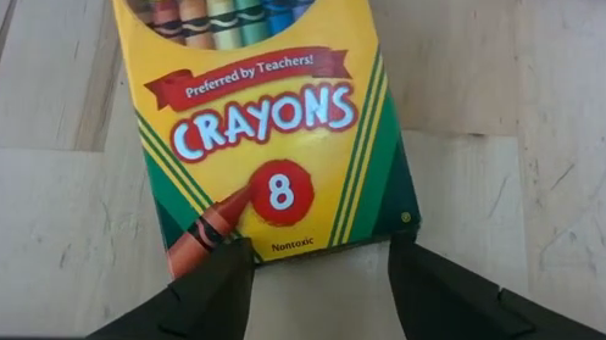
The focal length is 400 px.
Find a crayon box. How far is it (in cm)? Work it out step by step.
Location: (263, 100)
Opposite edges: (138, 121), (384, 71)
Apparent size = sqrt((384 - 138)**2 + (121 - 71)**2) = 251 px
Actual size ~ 6.6 cm
Distance from the camera = focal length * actual size / apparent size = 400 * 6.6 / 251 = 10.5 cm
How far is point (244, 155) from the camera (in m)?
0.102
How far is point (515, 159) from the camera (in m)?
0.114
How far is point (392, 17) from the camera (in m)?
0.125
